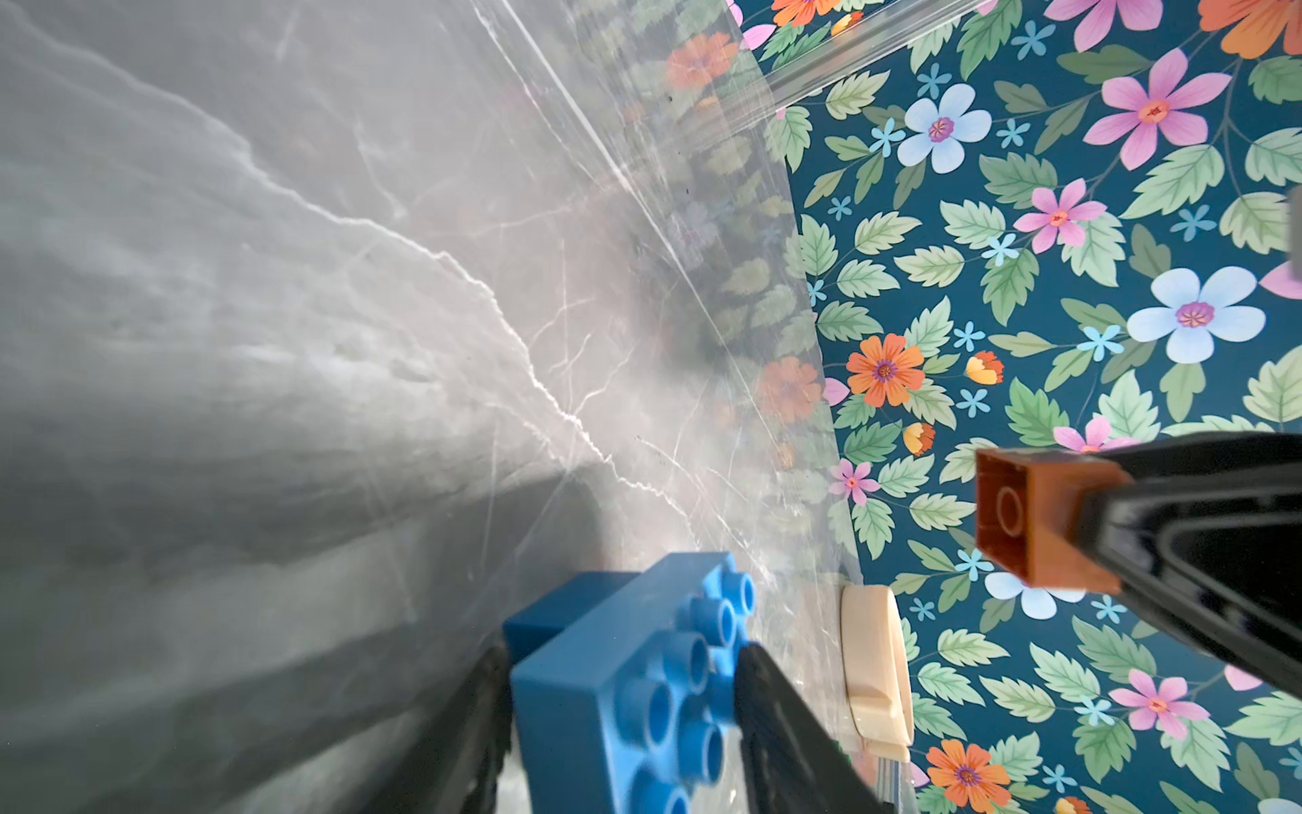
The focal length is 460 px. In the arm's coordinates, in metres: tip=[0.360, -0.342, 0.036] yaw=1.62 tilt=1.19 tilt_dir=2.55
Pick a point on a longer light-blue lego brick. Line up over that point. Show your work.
Longer light-blue lego brick: pixel (619, 690)
Spot straight below the gripper: (629, 667)
Gap right in the picture ~ -0.026 m
Gap up in the picture ~ 0.001 m
Picture right, in the arm's axes = (cos(yaw), sin(yaw)) = (cos(1.62), sin(1.62)) = (-0.049, 0.999)
Picture up, in the arm's axes = (-sin(yaw), cos(yaw)) = (-0.999, -0.049)
Move = gap right * picture right + gap up * picture up = -0.026 * (-0.049, 0.999) + 0.001 * (-0.999, -0.049) = (0.000, -0.026) m
New position = tip + move = (0.360, -0.342) + (0.000, -0.026) = (0.360, -0.368) m
Length of the move = sqrt(0.000**2 + (-0.026)**2) = 0.026 m
Lined up before moving (within 0.02 m)? 0.026 >= 0.02, so no
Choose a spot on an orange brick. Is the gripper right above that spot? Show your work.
Orange brick: pixel (1036, 521)
Spot straight below the gripper: (629, 667)
Gap right in the picture ~ 0.077 m
Gap up in the picture ~ 0.030 m
Picture right, in the arm's axes = (cos(yaw), sin(yaw)) = (cos(1.62), sin(1.62)) = (-0.049, 0.999)
Picture up, in the arm's axes = (-sin(yaw), cos(yaw)) = (-0.999, -0.049)
Move = gap right * picture right + gap up * picture up = 0.077 * (-0.049, 0.999) + 0.030 * (-0.999, -0.049) = (-0.034, 0.075) m
New position = tip + move = (0.360, -0.342) + (-0.034, 0.075) = (0.326, -0.267) m
Length of the move = sqrt((-0.034)**2 + 0.075**2) = 0.082 m
Lined up (within 0.02 m)? 0.082 >= 0.02, so no
